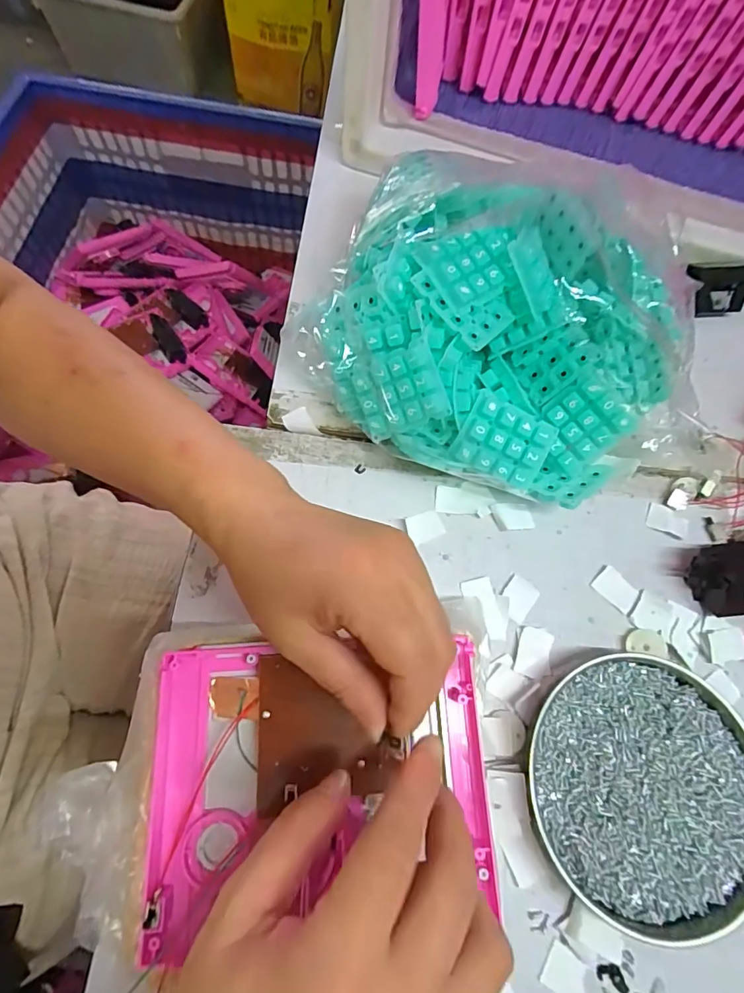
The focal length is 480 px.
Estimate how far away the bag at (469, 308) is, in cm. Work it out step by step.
Edges: (293, 328), (693, 328)
True span ≈ 28.0 cm
Span in pixels = 693 - 293 = 400 px
Distance = focal length × true span / span in pixels = 480 × 28.0 / 400 = 33.6 cm
